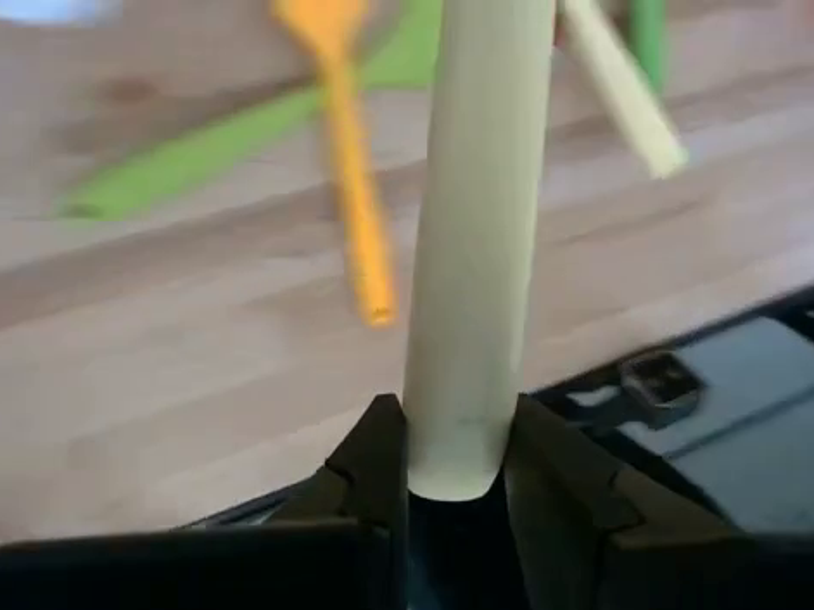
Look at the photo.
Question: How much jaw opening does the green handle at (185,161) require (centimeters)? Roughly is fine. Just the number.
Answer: 2

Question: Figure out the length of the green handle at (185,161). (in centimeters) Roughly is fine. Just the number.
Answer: 10

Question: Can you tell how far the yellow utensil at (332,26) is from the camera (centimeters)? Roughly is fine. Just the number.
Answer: 21

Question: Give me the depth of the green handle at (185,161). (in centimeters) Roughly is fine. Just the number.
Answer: 21

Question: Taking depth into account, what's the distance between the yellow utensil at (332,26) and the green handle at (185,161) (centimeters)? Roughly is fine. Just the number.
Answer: 7

